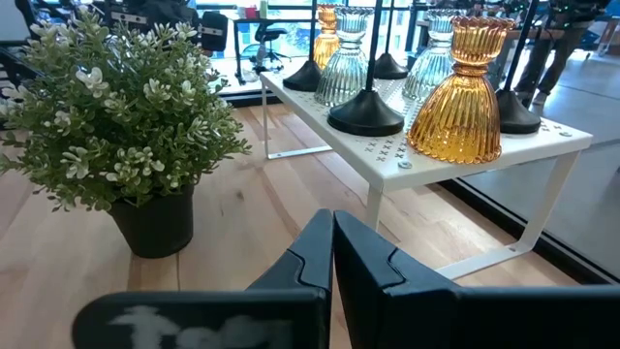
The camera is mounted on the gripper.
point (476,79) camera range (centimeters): 21.8
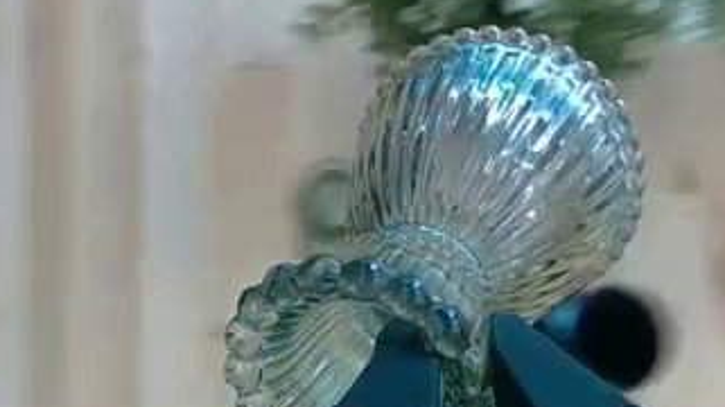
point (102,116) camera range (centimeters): 45.1
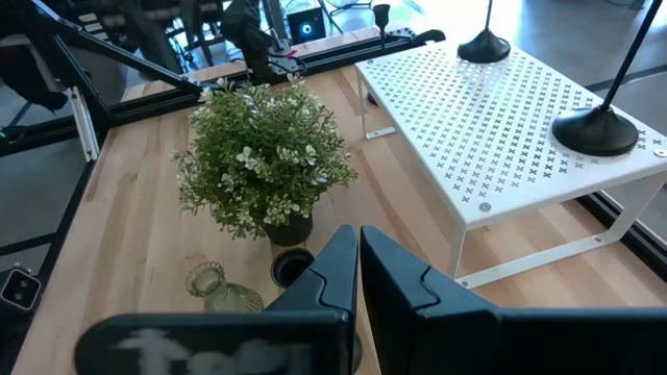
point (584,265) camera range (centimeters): 38.5
